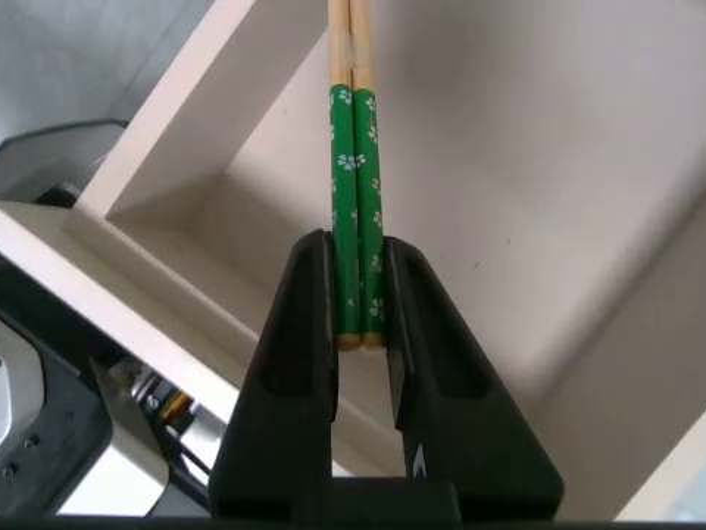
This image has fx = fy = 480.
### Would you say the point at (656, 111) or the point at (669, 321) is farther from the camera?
point at (656, 111)

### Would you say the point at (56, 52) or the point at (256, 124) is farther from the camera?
point at (56, 52)

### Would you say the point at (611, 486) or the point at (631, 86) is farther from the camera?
point at (631, 86)

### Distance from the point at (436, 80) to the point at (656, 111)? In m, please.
0.180

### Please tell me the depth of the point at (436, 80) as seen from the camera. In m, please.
0.397

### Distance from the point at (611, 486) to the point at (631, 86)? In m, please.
0.306

